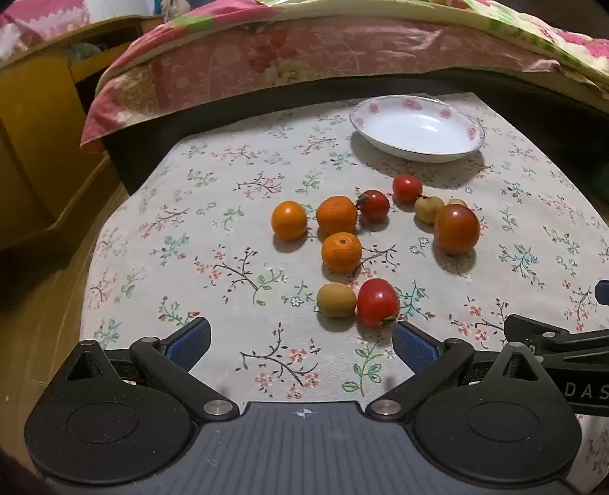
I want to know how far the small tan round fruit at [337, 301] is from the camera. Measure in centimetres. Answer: 19 centimetres.
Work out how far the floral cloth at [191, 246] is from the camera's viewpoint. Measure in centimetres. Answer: Depth: 26 centimetres.
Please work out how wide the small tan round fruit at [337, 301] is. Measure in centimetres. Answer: Approximately 3 centimetres.
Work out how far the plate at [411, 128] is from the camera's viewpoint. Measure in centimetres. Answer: Estimated at 35 centimetres.
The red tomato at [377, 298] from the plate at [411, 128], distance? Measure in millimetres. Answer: Close to 288 millimetres.
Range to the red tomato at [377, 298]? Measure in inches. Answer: It's 7 inches away.
